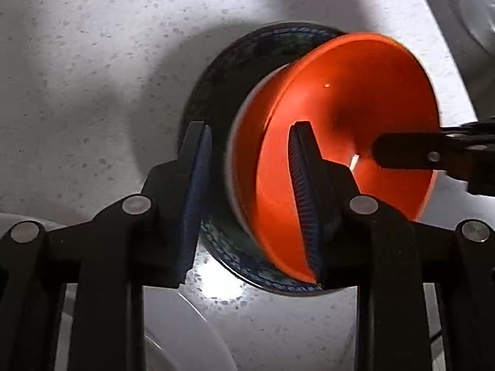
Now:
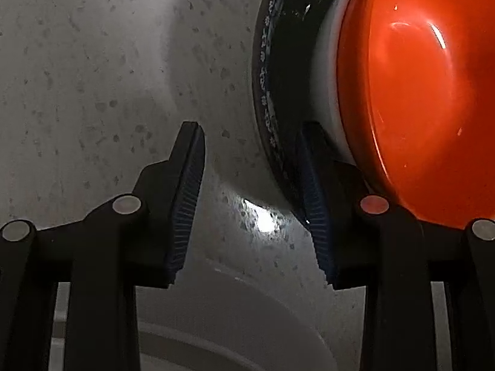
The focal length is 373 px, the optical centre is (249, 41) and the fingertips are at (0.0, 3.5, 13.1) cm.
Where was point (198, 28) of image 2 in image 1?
[154, 95]
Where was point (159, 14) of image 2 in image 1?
[127, 81]
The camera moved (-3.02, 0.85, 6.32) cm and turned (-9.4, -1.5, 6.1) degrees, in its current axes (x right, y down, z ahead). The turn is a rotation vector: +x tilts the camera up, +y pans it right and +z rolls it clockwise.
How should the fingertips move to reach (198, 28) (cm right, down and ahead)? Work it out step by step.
Same point in image 1: (154, 95)
Lens distortion: too large to triangulate
Depth ≈ 18.7 cm
Right of the camera = (x - centre x) · depth / focal length = (198 - 249) · 18.7 / 373 = -2.6 cm
Down from the camera = (y - centre y) · depth / focal length = (28 - 41) · 18.7 / 373 = -0.7 cm
Offset = (right, down, depth) - fingertips = (-2.6, -0.7, 18.7) - (0.0, 3.5, 13.1) = (-2.6, -4.2, 5.6) cm
Between the fingers? no
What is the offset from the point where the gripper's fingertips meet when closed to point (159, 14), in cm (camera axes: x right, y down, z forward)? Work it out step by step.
Same point in image 1: (127, 81)
Lens distortion: too large to triangulate
Depth ≈ 18.0 cm
Right of the camera = (x - centre x) · depth / focal length = (159 - 249) · 18.0 / 373 = -4.3 cm
Down from the camera = (y - centre y) · depth / focal length = (14 - 41) · 18.0 / 373 = -1.3 cm
Offset = (right, down, depth) - fingertips = (-4.3, -1.3, 18.0) - (0.0, 3.5, 13.1) = (-4.3, -4.8, 4.9) cm
Between the fingers? no
